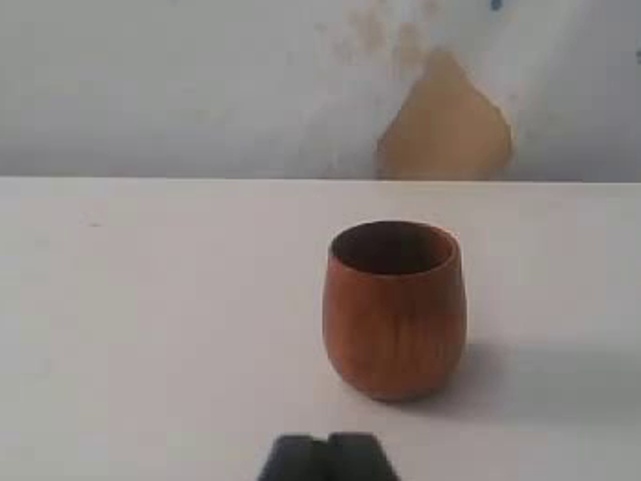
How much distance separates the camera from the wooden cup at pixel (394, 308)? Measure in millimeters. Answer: 427
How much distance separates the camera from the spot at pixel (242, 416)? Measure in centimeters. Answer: 45.2
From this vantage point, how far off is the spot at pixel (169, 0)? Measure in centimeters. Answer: 73.5
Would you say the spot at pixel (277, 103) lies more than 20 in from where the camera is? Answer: Yes.
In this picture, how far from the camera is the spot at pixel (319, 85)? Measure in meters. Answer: 0.756
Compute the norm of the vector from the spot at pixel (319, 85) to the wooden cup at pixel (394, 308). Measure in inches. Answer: 14.5
